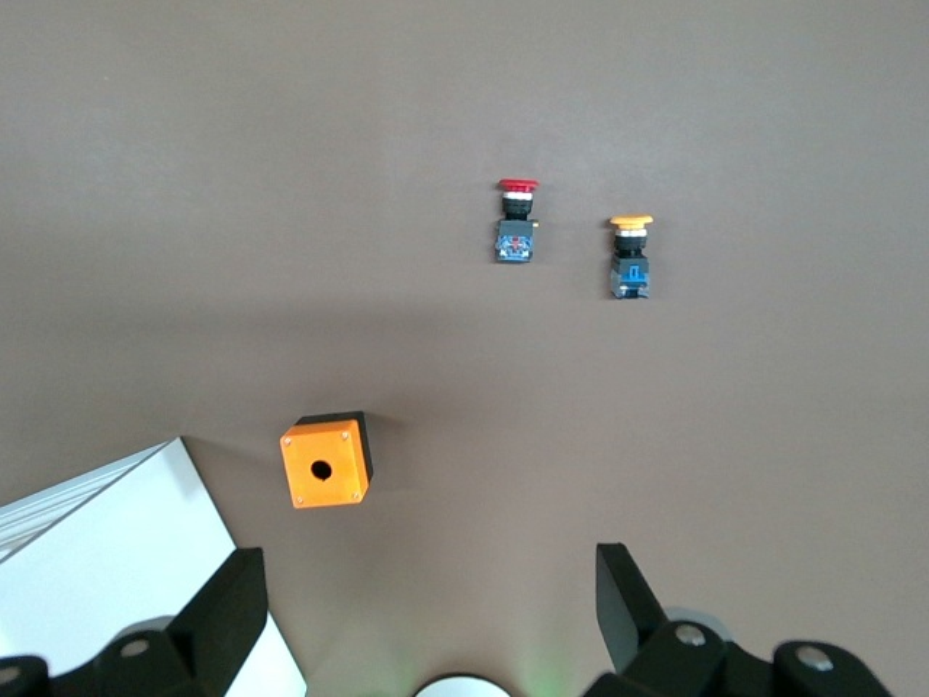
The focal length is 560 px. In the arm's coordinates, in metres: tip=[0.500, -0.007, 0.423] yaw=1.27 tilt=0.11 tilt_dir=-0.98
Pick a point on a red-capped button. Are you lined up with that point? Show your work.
Red-capped button: at (514, 185)
Where the gripper would land: (482, 324)
Gap right in the image ≈ 0.032 m
Gap up in the image ≈ 0.137 m
Image right, in the arm's axes = (cos(yaw), sin(yaw)) = (cos(1.27), sin(1.27)) = (0.296, 0.955)
Image up, in the arm's axes = (-sin(yaw), cos(yaw)) = (-0.955, 0.296)
Move = gap right × image right + gap up × image up = 0.032 × (0.296, 0.955) + 0.137 × (-0.955, 0.296) = (-0.121, 0.071) m
Target = tip + move = (0.500, -0.007) + (-0.121, 0.071) = (0.379, 0.064) m
Distance to move = √((-0.121)² + 0.071²) = 0.140 m
Lined up (within 0.02 m)? 0.140 ≥ 0.02, so no
